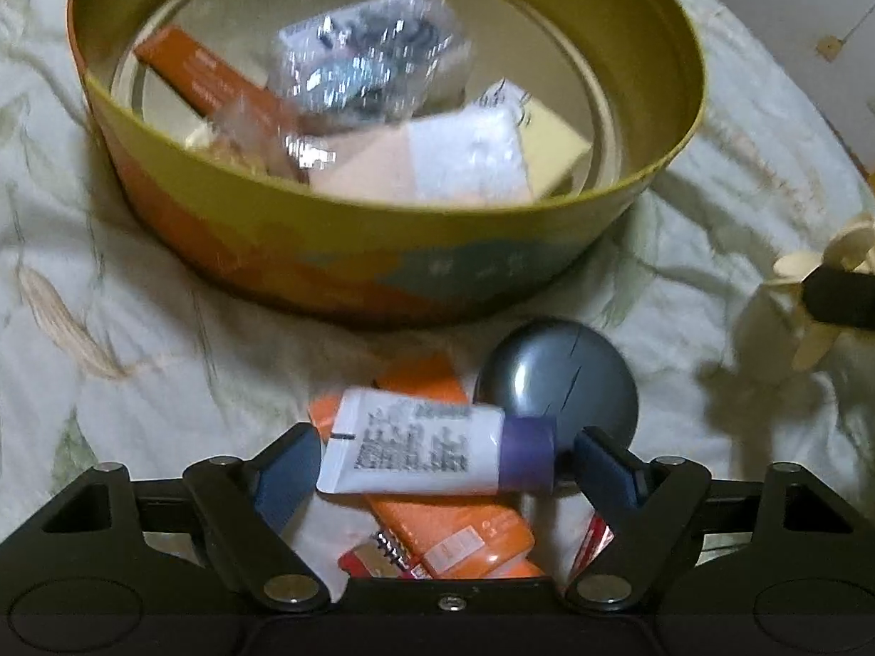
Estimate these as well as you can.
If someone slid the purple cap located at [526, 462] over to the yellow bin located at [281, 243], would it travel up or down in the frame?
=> up
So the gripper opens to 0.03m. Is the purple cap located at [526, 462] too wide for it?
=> no
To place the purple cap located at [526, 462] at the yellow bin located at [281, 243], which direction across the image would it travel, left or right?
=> left
